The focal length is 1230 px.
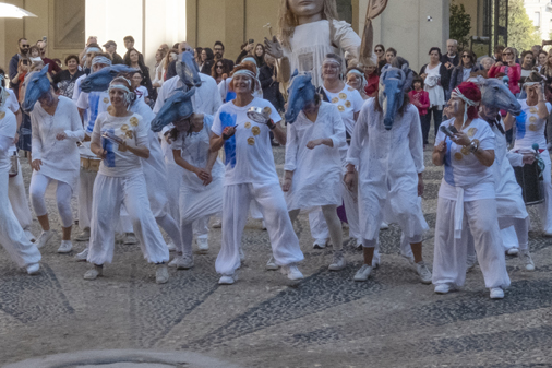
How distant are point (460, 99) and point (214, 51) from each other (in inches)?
571

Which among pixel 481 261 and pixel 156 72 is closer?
pixel 481 261

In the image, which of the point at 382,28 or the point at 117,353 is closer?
the point at 117,353

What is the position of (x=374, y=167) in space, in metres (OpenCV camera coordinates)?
(0.74, -0.12, 9.23)

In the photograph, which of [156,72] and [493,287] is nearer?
[493,287]

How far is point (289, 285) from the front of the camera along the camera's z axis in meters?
8.80

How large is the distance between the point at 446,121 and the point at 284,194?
1.48 meters

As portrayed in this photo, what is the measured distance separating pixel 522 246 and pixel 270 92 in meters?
10.3

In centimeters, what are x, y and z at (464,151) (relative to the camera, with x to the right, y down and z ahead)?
(128, -22, 841)

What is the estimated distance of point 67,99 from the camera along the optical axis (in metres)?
10.1

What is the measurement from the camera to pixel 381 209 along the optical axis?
922 centimetres

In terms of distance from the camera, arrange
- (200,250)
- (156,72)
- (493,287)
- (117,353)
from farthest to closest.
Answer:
(156,72)
(200,250)
(493,287)
(117,353)

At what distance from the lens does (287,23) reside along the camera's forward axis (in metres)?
10.9

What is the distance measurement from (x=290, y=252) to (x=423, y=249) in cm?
188

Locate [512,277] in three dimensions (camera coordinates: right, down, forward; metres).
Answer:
(1.72, 0.68, 9.08)

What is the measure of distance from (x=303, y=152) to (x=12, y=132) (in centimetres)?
221

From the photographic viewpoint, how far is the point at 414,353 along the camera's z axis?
6.92m

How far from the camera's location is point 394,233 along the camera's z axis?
11.3 metres

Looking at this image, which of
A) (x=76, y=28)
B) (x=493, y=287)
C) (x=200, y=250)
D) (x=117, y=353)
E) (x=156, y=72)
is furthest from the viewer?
(x=76, y=28)

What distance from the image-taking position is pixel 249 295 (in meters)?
8.48

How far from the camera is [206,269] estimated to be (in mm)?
9447

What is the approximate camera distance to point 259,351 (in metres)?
6.98

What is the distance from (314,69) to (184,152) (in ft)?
5.60
